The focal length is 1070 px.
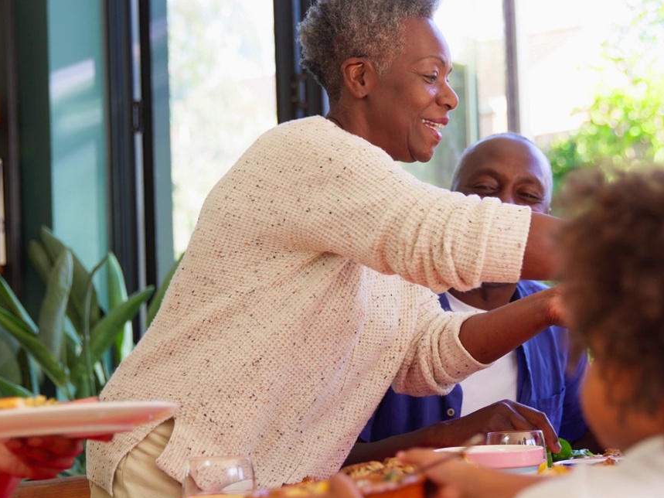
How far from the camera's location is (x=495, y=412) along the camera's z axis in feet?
5.71

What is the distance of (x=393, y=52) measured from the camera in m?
1.87

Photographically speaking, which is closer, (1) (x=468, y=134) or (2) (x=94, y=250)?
(1) (x=468, y=134)

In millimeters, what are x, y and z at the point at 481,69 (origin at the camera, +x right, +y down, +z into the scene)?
(473, -568, 3361)

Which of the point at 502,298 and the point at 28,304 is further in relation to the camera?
the point at 28,304

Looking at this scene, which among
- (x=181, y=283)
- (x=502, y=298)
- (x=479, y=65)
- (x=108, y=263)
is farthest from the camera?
(x=108, y=263)

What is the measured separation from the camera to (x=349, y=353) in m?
1.77

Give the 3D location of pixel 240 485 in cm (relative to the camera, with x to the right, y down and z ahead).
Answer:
(-10, 27, 122)

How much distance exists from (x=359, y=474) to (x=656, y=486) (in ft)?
1.31

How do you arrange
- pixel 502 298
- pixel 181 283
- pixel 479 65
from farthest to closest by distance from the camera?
pixel 479 65
pixel 502 298
pixel 181 283

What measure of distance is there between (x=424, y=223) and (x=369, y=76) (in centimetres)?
53

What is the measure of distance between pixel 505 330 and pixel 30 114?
3098mm

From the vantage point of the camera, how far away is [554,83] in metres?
3.68

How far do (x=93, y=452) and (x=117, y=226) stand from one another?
9.52ft

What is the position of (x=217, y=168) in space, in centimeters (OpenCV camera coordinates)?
(-47, -33, 441)

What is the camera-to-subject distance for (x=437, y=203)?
144 centimetres

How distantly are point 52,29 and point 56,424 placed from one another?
141 inches

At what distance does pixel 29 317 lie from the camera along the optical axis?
4.32m

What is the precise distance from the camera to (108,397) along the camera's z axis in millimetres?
1736

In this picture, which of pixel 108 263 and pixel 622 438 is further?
pixel 108 263

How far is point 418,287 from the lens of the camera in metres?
1.97

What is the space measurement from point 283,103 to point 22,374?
4.58ft

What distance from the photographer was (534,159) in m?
2.52
